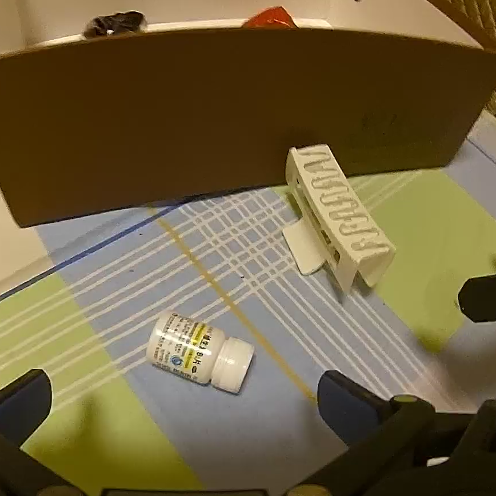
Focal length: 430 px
**If the camera image were flipped horizontally, on which side of the small white pill bottle near (185, 347) would the clip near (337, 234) appear, left or right?**
left

**With a dark bar growing down from the image's top, would the small white pill bottle near (185, 347) stay uncovered longer than the clip?**
yes

**To push the clip off the nearer of the photo's left and right edges, which side of it do I poke, left or right?**
left

